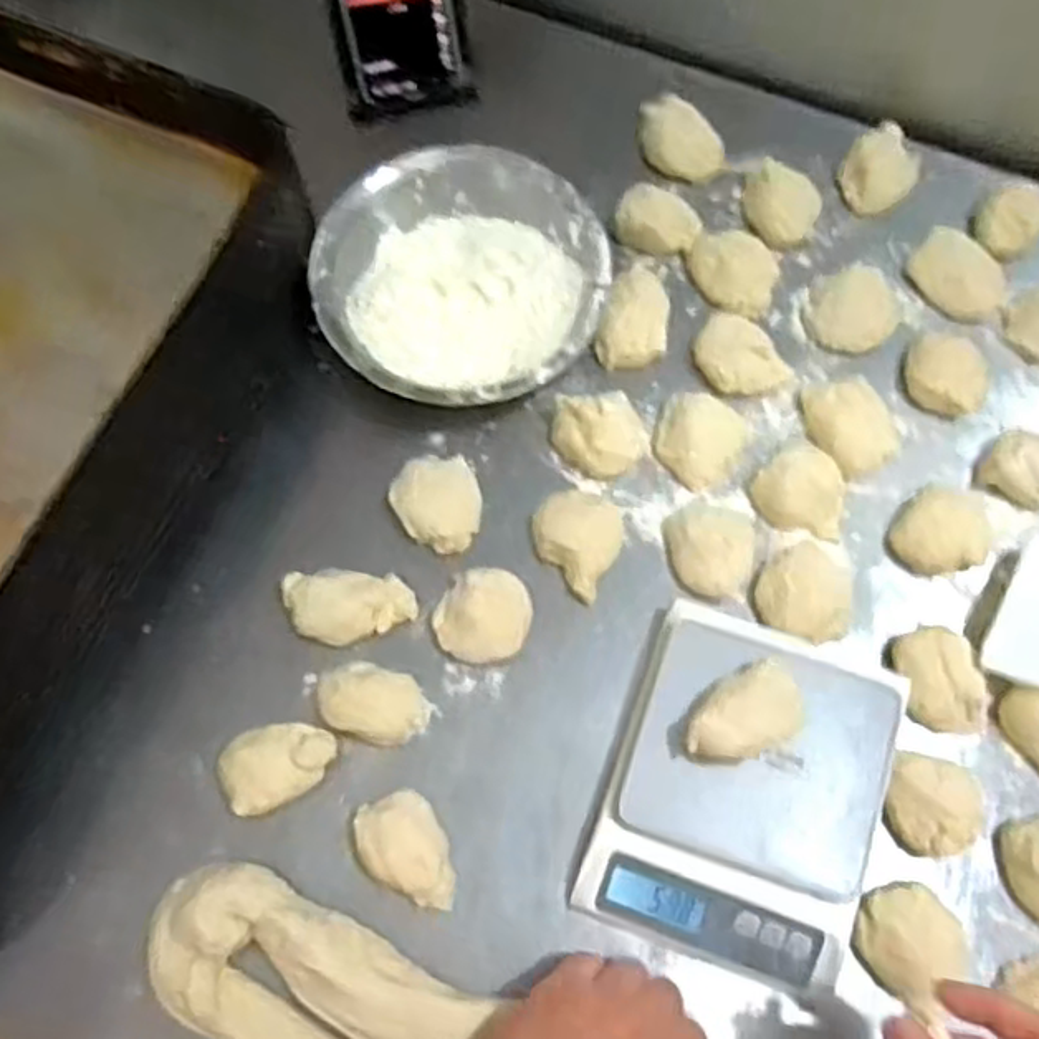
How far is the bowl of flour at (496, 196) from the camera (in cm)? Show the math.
Edges: (307, 276), (611, 276)
True size ≈ 20.9 cm
Size in the image = 611 - 307 = 304 px
Focal length ≈ 1000 px
Depth = focal length · true size / size in the image = 1000 · 20.9 / 304 = 68.8 cm
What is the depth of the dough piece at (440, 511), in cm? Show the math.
Edges: (436, 455), (436, 553)
True size ≈ 6.3 cm
Size in the image = 553 - 455 = 98 px
Depth = focal length · true size / size in the image = 1000 · 6.3 / 98 = 64.3 cm
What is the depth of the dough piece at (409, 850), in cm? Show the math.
Edges: (416, 792), (416, 905)
True size ≈ 6.4 cm
Size in the image = 905 - 792 = 113 px
Depth = focal length · true size / size in the image = 1000 · 6.4 / 113 = 56.6 cm
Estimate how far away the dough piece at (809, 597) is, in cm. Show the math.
Edges: (809, 539), (809, 642)
True size ≈ 6.3 cm
Size in the image = 642 - 539 = 103 px
Depth = focal length · true size / size in the image = 1000 · 6.3 / 103 = 61.2 cm
